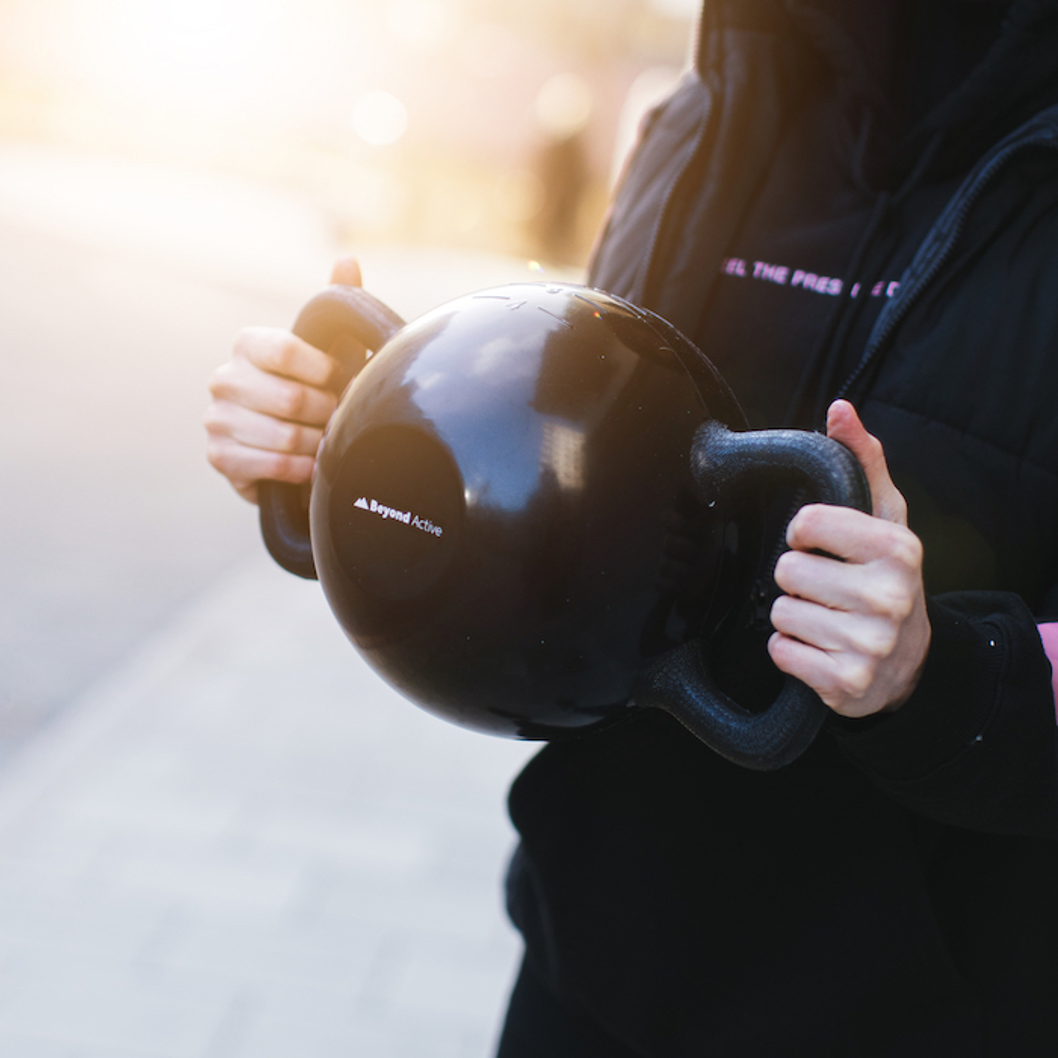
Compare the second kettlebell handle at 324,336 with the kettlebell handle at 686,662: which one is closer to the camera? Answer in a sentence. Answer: In this photo, of the second kettlebell handle at 324,336 and the kettlebell handle at 686,662, the one closer to the camera is the kettlebell handle.
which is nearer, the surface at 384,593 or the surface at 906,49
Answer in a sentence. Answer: The nearer to the camera, of the surface at 384,593 and the surface at 906,49, is the surface at 384,593.
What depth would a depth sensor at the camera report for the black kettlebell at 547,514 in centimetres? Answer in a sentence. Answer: The distance from the camera to the black kettlebell at 547,514 is 59.3 centimeters.
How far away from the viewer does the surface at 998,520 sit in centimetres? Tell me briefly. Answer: The camera depth at the surface at 998,520 is 72.0 centimeters.
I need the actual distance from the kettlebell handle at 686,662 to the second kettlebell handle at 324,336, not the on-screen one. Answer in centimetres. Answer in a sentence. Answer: The distance of the kettlebell handle at 686,662 from the second kettlebell handle at 324,336 is about 25.6 centimeters.
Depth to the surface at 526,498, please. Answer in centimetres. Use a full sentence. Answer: The camera's distance to the surface at 526,498 comes out to 59.3 centimeters.
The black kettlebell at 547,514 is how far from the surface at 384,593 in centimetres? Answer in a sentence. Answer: Taking depth into account, the surface at 384,593 and the black kettlebell at 547,514 are 7.8 centimeters apart.
